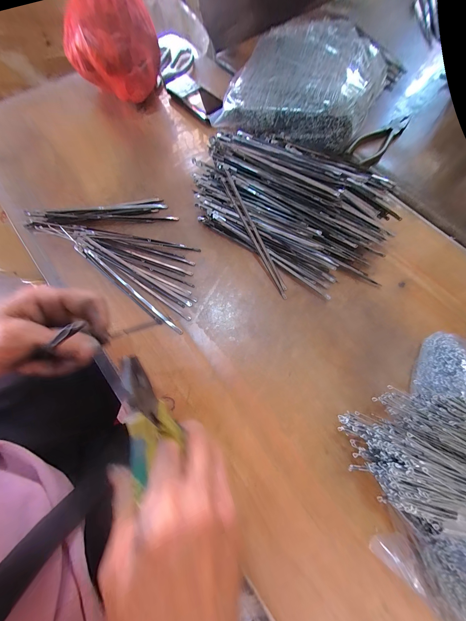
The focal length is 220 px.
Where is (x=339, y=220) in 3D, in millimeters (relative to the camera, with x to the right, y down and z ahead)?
(141, -119, 294)

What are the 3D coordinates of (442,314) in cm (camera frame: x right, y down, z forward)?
(27.1, 0.5, 28.7)

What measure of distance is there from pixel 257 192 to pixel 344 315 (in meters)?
0.200

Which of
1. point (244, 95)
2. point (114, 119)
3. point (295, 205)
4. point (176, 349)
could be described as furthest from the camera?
point (114, 119)

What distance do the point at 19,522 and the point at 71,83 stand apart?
2.382 feet

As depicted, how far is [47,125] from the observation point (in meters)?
0.559

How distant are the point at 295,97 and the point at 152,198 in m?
0.278

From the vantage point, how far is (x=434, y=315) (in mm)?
287

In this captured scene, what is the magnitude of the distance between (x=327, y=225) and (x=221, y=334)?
0.654 ft

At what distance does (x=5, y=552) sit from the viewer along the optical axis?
0.194 metres

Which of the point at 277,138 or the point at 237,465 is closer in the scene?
the point at 237,465

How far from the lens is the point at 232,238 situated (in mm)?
319

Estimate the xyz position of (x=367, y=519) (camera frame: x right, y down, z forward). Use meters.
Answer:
(0.130, 0.202, 0.213)

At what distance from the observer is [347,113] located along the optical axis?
0.326 metres

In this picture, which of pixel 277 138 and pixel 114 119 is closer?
pixel 277 138

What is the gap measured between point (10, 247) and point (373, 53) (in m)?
1.006

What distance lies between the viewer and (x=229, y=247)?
32.0 cm

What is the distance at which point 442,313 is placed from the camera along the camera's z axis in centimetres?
28.8

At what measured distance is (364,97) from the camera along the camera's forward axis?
348 mm

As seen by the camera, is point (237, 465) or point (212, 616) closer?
point (212, 616)

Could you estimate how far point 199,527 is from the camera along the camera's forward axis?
12.9cm

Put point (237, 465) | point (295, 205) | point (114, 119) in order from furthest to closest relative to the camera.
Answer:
point (114, 119) → point (295, 205) → point (237, 465)

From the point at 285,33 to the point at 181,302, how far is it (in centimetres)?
49.6
